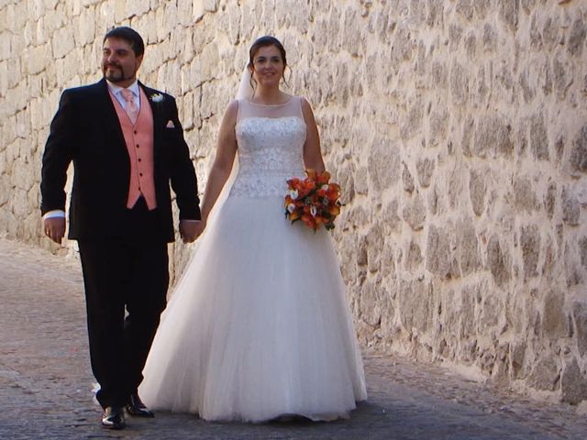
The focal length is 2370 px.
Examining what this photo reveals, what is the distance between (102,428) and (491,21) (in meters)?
3.30

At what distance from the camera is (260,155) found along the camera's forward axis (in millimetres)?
11281

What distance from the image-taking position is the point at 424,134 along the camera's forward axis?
13.5 m

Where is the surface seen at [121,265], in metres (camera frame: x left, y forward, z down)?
(0.75, 10.31, 0.20)

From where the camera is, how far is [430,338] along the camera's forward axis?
44.0ft

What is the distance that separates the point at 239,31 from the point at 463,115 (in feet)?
20.2

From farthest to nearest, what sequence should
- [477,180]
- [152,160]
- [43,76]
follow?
[43,76]
[477,180]
[152,160]

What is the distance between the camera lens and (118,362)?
1021cm

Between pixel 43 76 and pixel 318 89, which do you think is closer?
pixel 318 89

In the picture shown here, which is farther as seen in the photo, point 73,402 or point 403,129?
point 403,129

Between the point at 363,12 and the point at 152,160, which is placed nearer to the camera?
the point at 152,160

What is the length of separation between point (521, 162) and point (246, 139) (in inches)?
53.5

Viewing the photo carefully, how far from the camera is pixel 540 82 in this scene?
11157 mm

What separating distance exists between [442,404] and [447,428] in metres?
1.21

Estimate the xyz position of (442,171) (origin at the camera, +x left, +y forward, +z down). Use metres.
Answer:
(-0.82, 13.09, -0.27)

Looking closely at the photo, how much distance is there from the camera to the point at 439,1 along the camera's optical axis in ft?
43.0

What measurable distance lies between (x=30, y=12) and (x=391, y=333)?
15.2 m

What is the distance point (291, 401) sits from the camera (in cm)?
1025

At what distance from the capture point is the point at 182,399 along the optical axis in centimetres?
1079

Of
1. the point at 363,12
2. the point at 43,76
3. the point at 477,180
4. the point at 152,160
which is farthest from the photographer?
the point at 43,76

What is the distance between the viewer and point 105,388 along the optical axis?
398 inches

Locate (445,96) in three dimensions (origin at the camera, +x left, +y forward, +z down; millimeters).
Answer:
(-834, 13011, -677)

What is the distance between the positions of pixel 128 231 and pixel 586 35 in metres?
2.19
